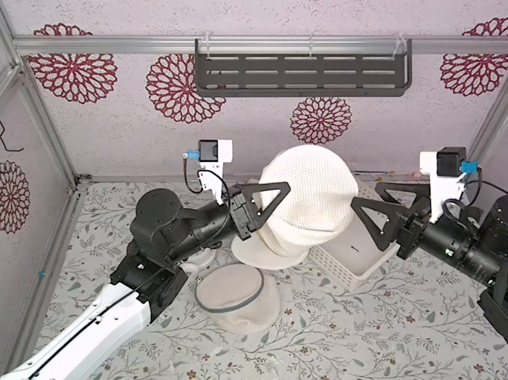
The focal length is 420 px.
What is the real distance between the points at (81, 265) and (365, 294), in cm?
70.6
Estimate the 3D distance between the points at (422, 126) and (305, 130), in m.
0.326
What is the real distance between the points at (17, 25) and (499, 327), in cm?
107.3
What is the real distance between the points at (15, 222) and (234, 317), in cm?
58.1
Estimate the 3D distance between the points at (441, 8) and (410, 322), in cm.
70.3
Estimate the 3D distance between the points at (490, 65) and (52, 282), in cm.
120.9
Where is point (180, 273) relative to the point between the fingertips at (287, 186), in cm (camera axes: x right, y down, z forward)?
-15.0, 12.2, -6.4
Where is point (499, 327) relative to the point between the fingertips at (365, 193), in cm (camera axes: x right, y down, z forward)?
11.3, 15.9, -13.8
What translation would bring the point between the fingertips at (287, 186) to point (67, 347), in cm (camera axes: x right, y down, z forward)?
-25.9, 19.0, -16.2
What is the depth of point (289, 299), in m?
0.983
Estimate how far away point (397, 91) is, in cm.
95.4
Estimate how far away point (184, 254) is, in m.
0.583
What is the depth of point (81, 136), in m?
1.153
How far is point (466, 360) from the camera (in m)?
0.887
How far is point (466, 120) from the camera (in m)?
1.142
